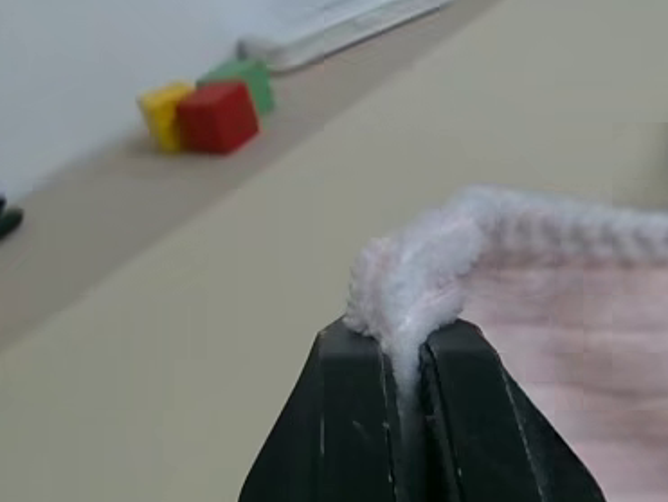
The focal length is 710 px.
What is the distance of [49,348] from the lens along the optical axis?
349mm

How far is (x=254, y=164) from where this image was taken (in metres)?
0.479

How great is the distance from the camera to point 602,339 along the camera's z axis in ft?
0.348

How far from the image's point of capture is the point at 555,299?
10.2 centimetres

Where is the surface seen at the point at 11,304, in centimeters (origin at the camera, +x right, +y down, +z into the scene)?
(-18.4, 3.1, 40.1)

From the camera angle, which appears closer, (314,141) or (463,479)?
(463,479)

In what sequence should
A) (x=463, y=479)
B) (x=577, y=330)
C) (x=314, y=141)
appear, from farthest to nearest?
(x=314, y=141) > (x=577, y=330) > (x=463, y=479)

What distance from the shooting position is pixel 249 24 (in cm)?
69.2

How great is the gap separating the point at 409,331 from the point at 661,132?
337 mm

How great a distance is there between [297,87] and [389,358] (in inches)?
21.36

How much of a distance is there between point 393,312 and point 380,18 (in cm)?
61.3

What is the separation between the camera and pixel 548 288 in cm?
10.1

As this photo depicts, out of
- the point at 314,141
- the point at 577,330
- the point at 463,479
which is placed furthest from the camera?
the point at 314,141

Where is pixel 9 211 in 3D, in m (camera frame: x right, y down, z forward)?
(-0.228, -0.028, 0.495)

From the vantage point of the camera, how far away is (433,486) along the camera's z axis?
67 millimetres

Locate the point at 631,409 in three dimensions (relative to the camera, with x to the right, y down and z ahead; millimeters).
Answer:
(45, 24, 108)

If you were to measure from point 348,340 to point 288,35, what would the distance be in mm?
587

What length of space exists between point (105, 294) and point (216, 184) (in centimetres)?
12.0

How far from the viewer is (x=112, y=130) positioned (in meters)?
0.601

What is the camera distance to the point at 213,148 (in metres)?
0.511
